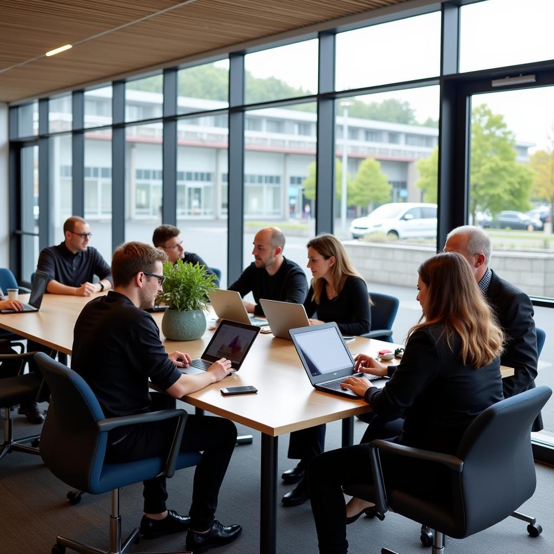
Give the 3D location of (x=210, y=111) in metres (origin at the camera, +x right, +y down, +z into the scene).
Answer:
(-0.64, -1.60, 6.64)

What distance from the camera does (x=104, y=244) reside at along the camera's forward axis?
868 centimetres

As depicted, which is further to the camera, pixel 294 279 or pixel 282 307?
pixel 294 279

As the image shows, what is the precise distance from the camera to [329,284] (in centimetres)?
433

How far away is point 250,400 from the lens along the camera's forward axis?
2715 mm

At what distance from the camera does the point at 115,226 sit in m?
8.38

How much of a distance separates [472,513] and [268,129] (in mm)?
4976

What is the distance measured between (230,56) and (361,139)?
1.57 meters

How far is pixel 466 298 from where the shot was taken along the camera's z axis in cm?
247

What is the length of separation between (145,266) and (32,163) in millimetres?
8283

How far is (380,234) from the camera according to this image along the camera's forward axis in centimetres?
572

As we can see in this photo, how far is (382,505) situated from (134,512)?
1523 millimetres

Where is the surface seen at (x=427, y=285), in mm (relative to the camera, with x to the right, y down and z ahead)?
(554, 33, 2537)

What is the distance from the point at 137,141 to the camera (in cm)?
818

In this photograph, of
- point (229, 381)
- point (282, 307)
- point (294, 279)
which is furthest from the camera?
point (294, 279)

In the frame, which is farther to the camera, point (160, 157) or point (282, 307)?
point (160, 157)

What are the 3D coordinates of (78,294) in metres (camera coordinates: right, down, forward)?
(-1.59, 0.14, 5.49)

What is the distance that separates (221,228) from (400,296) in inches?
96.2

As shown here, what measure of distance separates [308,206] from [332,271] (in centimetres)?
205

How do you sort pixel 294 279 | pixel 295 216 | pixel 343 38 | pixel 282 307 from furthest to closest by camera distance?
pixel 295 216
pixel 343 38
pixel 294 279
pixel 282 307

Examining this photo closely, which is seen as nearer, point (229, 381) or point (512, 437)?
point (512, 437)

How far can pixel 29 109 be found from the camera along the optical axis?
1015 centimetres

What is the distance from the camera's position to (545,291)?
4.34 m
